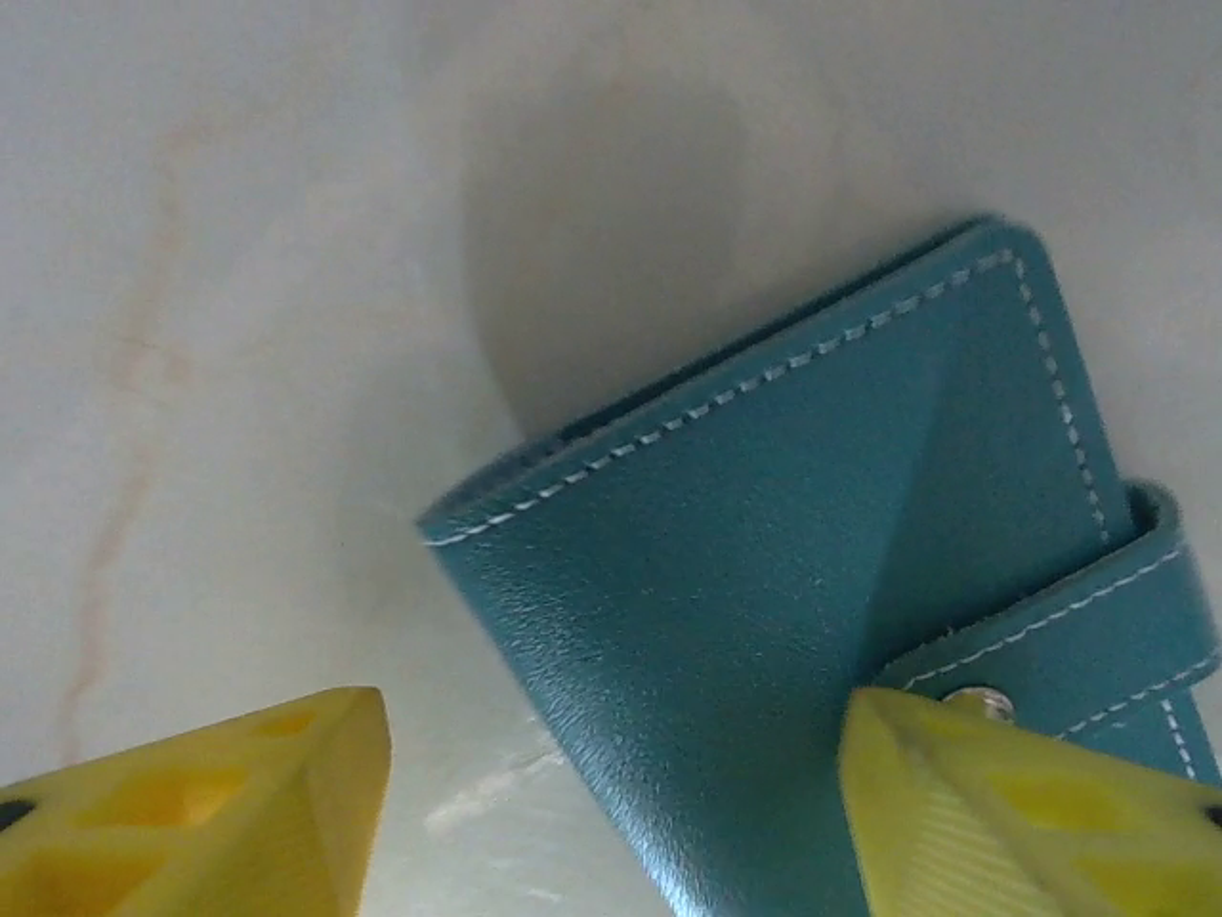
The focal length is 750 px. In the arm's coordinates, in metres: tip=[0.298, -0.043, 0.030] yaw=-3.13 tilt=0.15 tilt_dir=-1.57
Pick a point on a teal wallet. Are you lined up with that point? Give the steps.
Teal wallet: at (802, 633)
Going straight down, the gripper lands at: (618, 722)
Offset right in the picture ≈ 0.022 m
Offset up in the picture ≈ 0.012 m
Picture right, in the arm's axes = (cos(yaw), sin(yaw)) = (cos(-3.13), sin(-3.13)) = (-1.000, -0.012)
Picture up, in the arm's axes = (-sin(yaw), cos(yaw)) = (0.012, -1.000)
Move = offset right × picture right + offset up × picture up = 0.022 × (-1.000, -0.012) + 0.012 × (0.012, -1.000) = (-0.022, -0.012) m
Target = tip + move = (0.298, -0.043) + (-0.022, -0.012) = (0.276, -0.055) m
Length of the move = √((-0.022)² + (-0.012)²) = 0.025 m
Lined up (within 0.02 m)? 0.025 ≥ 0.02, so no
